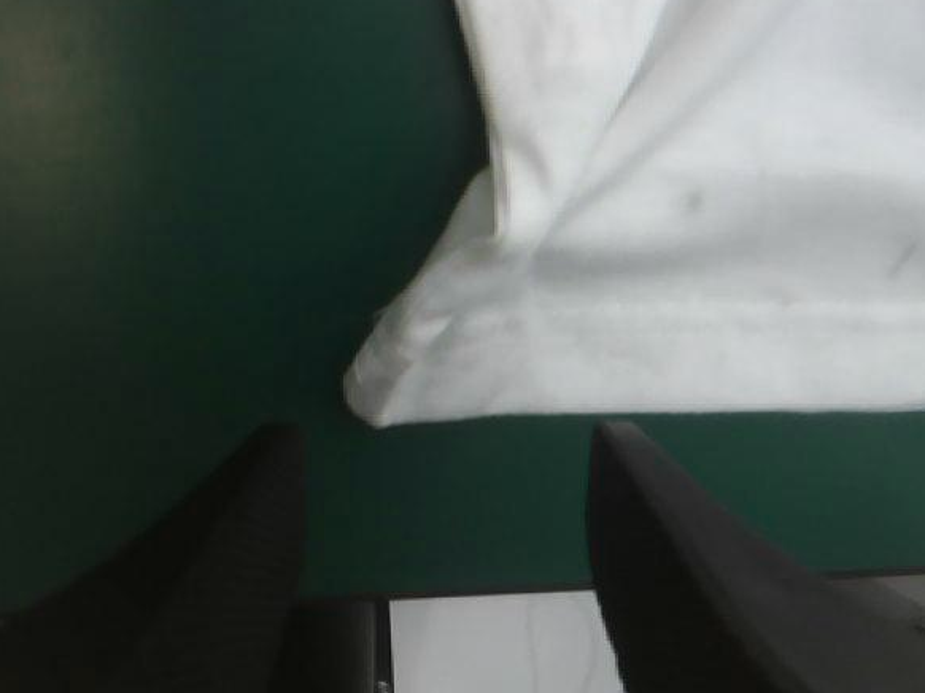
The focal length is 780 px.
### What left-right and up-down translation of the end effector aligns it with the T-shirt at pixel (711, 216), leaving depth alone? Report lengths in cm. Answer in JSON. Positive means right and up.
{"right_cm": 4.9, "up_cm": 2.9}

### What's the approach distance from the fingertips to the T-shirt? Report lengths in cm. Answer in JSON.
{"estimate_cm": 4.1}

